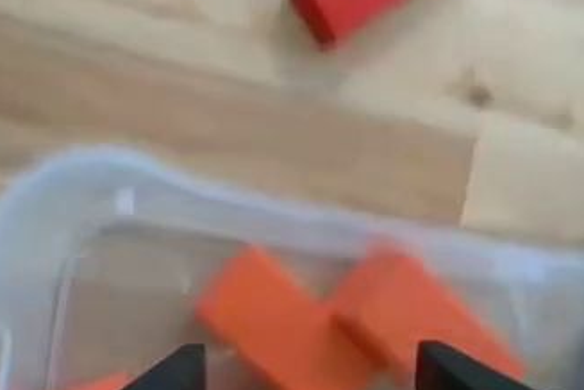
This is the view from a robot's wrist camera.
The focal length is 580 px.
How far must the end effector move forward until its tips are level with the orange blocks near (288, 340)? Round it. 7 cm
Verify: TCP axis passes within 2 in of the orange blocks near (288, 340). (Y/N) Y
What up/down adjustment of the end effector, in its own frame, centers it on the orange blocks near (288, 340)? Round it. 3 cm down
